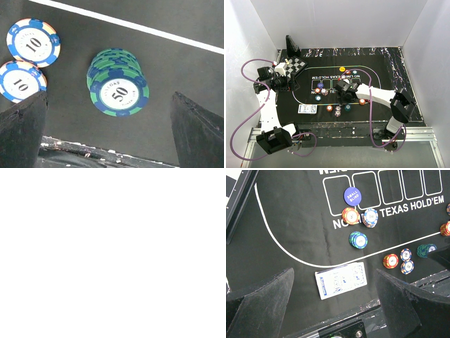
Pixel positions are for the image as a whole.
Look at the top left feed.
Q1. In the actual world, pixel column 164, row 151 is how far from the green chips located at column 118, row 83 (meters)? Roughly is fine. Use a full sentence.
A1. The distance separating pixel column 164, row 151 and the green chips located at column 118, row 83 is roughly 0.12 m.

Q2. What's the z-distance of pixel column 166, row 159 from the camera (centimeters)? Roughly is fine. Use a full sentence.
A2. Seen from the camera, pixel column 166, row 159 lies at a depth of 27 cm.

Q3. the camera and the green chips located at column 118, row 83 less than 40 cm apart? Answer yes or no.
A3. Yes.

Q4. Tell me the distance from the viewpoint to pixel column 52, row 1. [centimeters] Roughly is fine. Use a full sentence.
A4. Pixel column 52, row 1 has a depth from the camera of 17 cm.

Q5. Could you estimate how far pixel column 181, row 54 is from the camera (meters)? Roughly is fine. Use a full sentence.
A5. The camera is separated from pixel column 181, row 54 by 0.20 m.

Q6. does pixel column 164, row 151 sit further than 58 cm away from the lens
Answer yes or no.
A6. No.

